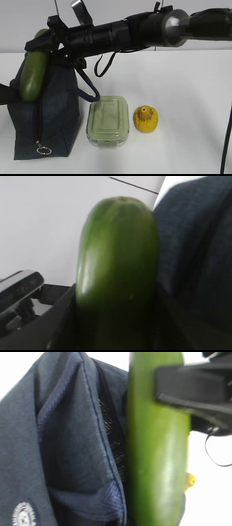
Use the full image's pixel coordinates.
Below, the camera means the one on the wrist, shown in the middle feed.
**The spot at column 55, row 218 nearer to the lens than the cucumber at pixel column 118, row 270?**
No.

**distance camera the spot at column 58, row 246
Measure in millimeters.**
627 mm.

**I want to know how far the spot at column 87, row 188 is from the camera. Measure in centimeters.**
56 cm.

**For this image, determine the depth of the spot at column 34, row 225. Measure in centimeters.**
59 cm.

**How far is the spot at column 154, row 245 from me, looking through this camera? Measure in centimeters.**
8 cm.

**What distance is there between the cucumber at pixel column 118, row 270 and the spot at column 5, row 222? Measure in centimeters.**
61 cm.

